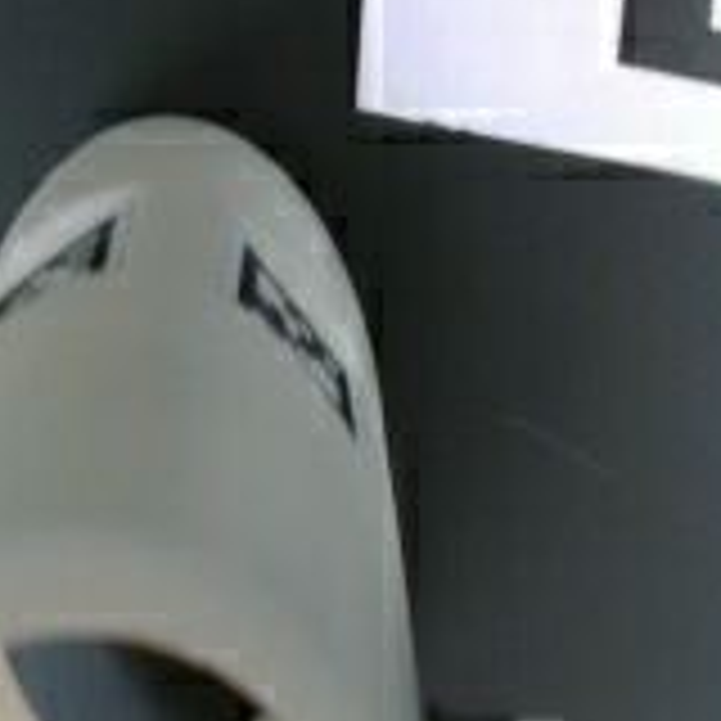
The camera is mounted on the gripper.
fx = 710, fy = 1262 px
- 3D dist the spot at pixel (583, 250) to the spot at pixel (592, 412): 0.8 inches
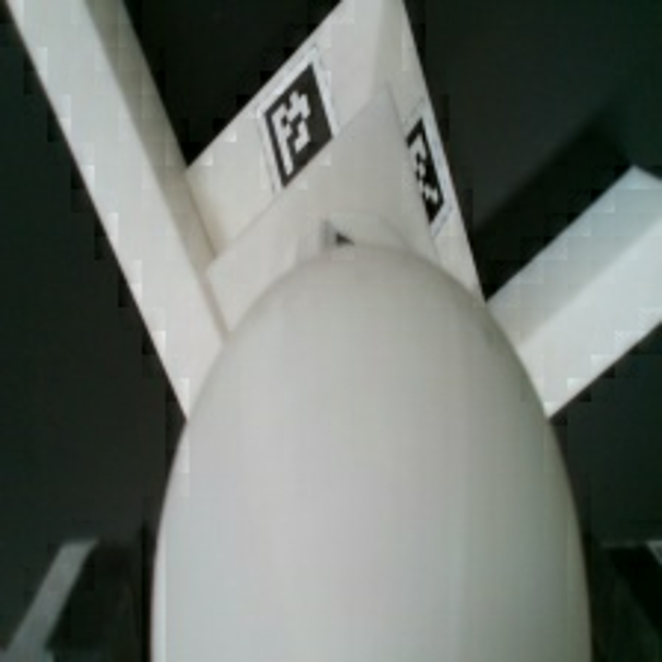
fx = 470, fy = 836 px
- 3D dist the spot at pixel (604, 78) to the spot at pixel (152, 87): 6.7 inches
